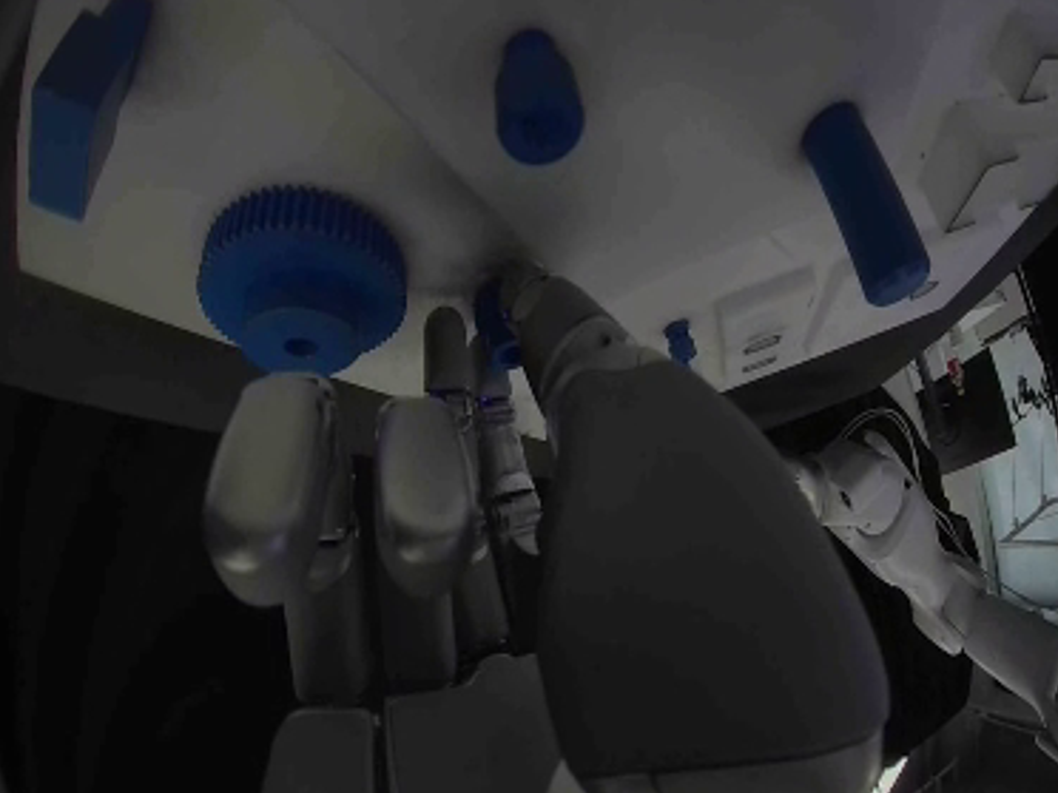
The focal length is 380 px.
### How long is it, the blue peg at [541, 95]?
0.020 m

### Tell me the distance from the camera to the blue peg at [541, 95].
0.049 m

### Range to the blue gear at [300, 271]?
0.081 m

